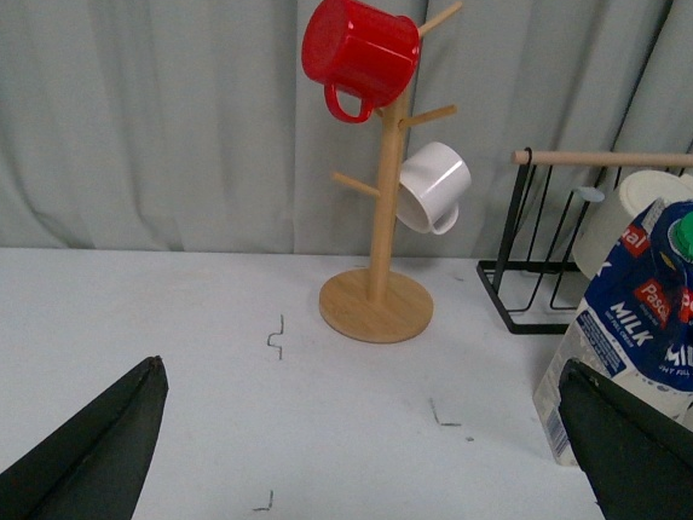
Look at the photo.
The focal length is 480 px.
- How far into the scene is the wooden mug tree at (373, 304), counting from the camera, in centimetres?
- Approx. 52.2 cm
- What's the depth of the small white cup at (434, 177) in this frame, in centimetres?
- Approx. 46.5 cm
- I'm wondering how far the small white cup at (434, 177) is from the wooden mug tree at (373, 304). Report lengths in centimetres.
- Approx. 14.9 cm
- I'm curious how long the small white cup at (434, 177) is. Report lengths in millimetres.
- Approx. 89 mm
